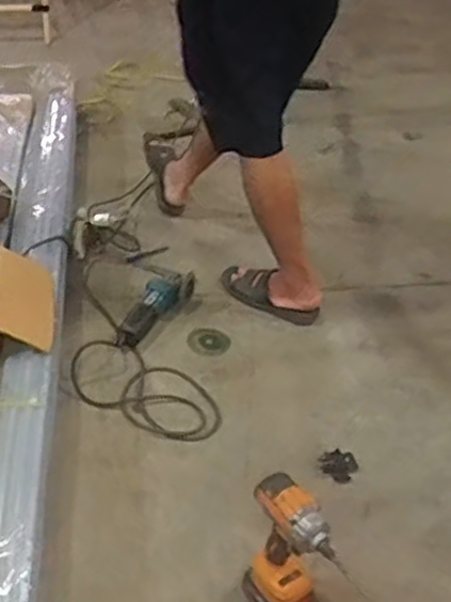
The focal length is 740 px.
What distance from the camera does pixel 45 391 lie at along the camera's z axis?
1350mm

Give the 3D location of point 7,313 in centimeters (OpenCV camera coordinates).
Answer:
(-42.1, 2.4, 140.9)

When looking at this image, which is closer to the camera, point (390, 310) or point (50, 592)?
point (50, 592)

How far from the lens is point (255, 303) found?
6.024 feet

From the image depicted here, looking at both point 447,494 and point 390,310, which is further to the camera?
point 390,310

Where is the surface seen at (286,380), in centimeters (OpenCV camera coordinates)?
(13.2, 17.4, 162.2)

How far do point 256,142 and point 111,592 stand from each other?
0.93m

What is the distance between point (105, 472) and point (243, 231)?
35.93 inches

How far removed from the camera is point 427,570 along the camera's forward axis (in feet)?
4.23

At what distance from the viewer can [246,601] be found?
1196 mm

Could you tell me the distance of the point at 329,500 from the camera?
4.481ft

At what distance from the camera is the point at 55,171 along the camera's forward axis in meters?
2.01

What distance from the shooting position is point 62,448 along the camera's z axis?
1.44m

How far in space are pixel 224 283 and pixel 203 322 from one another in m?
0.20

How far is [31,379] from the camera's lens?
4.476ft

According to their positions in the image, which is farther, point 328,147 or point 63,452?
point 328,147

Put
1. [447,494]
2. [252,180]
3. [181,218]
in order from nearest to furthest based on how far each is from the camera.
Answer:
[447,494]
[252,180]
[181,218]

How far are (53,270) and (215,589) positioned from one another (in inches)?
32.00

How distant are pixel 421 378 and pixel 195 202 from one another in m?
0.86

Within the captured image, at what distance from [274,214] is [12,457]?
2.647ft

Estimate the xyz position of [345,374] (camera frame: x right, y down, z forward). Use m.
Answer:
(0.272, 0.166, 1.692)

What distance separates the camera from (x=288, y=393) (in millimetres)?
1596

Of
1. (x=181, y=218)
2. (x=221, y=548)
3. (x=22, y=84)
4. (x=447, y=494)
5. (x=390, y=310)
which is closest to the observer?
(x=221, y=548)
